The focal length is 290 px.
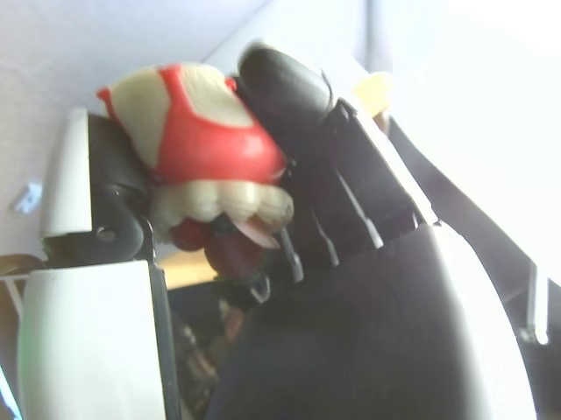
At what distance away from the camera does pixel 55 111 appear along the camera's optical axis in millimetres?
245

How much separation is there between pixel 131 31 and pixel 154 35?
0.019 meters

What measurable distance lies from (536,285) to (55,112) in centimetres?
69.2

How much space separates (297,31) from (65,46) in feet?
0.626

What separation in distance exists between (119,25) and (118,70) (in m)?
0.039

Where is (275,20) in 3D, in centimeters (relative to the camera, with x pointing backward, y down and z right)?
(-28.0, -19.8, -2.4)

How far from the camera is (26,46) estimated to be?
196 millimetres

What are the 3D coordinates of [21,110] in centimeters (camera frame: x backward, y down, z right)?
(-22.8, -9.2, -22.6)

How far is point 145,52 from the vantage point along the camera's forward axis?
251 millimetres

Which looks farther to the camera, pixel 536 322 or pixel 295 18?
pixel 536 322

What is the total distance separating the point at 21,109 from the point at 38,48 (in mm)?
57

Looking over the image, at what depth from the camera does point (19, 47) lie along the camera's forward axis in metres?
0.194

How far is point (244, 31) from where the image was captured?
285 millimetres

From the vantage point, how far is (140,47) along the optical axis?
24.6cm

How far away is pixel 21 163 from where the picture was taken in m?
0.263

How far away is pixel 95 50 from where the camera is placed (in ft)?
0.743

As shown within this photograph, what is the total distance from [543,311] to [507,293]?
64 mm

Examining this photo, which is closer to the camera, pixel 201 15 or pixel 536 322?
pixel 201 15

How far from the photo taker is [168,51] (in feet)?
0.863

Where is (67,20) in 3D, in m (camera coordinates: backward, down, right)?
(-0.199, -0.145, -0.166)
